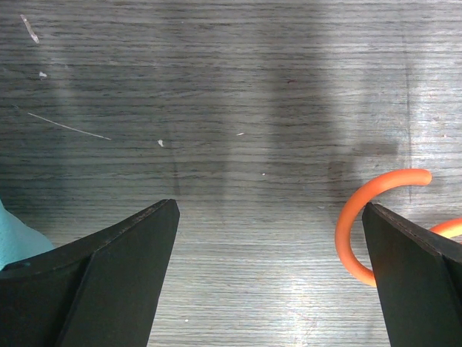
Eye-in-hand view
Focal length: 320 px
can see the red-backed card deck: no
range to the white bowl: not found
